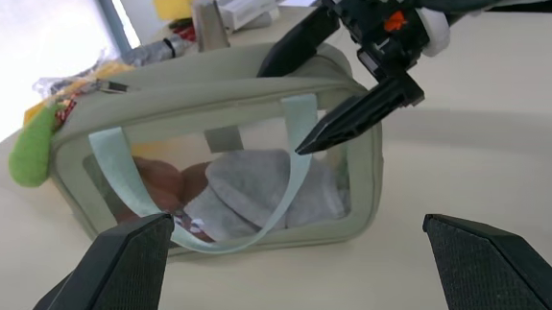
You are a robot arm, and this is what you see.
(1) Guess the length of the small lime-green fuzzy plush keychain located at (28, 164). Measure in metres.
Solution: 0.057 m
